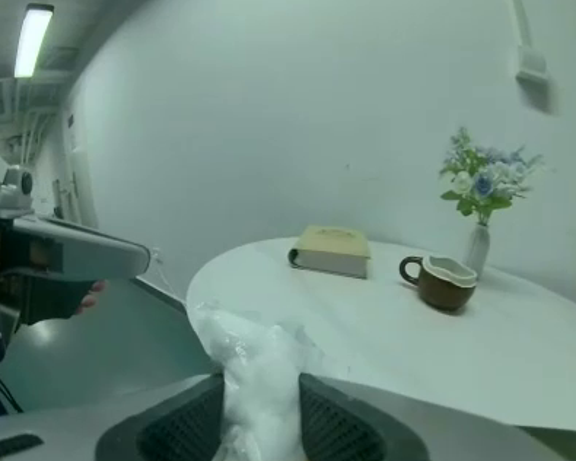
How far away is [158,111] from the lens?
1.05 m

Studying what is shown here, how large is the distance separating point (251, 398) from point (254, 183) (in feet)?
2.74

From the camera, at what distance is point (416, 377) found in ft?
0.64

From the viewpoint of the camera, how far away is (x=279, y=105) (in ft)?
2.46

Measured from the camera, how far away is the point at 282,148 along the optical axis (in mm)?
780

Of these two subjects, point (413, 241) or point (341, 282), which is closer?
point (341, 282)

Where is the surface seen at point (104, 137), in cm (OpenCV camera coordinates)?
(-147.0, -83.5, 144.2)

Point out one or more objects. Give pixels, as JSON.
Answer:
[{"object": "crumpled white paper wad", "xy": [254, 410]}]

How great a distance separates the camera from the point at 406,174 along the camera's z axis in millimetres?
616

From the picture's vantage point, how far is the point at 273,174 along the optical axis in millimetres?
816

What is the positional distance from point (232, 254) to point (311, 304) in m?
0.26

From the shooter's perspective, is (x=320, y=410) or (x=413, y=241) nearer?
(x=320, y=410)

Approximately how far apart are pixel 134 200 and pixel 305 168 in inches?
50.12

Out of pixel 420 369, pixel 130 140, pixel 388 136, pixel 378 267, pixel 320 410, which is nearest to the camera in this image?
pixel 320 410

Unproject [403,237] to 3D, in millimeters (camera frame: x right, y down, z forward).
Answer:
(353, 12, 650)

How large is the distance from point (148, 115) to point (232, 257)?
1176 millimetres

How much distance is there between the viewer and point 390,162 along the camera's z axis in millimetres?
632

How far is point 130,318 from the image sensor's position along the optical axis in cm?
126.0
